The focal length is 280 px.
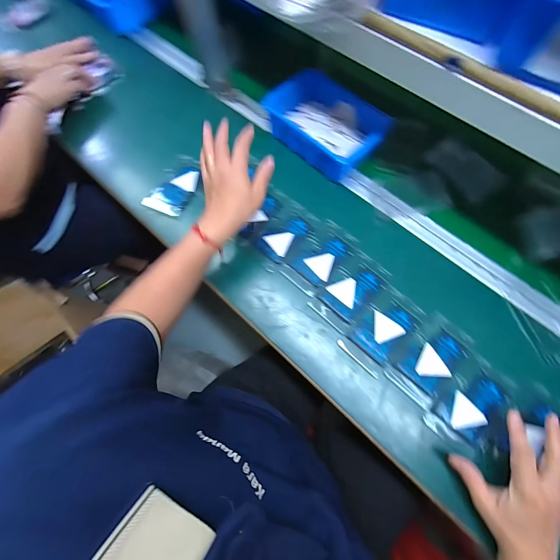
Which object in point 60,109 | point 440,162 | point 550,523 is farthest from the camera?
point 60,109

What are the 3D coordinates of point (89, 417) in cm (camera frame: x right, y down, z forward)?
(-11.9, 8.6, 17.4)

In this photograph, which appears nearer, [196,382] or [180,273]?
[180,273]

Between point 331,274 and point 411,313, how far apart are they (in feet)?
0.446

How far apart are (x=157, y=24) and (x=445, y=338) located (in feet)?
3.026

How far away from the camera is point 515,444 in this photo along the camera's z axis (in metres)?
0.332

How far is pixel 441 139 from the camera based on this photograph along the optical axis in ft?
1.705

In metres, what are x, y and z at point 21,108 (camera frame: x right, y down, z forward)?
(-0.470, -0.313, 0.505)

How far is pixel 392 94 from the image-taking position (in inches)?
21.68

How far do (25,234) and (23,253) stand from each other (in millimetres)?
83

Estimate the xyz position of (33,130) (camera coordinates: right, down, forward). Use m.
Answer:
(-0.471, -0.285, 0.530)

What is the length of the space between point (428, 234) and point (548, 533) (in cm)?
39.3

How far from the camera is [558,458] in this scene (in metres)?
0.315

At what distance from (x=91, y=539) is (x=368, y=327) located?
37.3 cm

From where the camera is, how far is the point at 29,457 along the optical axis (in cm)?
14.6

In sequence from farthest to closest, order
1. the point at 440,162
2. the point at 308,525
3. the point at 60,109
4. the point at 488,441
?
1. the point at 60,109
2. the point at 440,162
3. the point at 488,441
4. the point at 308,525

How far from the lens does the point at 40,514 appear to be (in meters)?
0.133

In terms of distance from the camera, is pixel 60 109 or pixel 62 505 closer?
pixel 62 505

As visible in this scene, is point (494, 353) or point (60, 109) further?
point (60, 109)

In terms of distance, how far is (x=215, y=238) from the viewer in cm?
37.5

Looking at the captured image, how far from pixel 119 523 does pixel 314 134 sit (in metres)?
0.552

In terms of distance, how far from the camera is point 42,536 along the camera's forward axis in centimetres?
12.8

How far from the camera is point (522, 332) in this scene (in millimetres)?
410
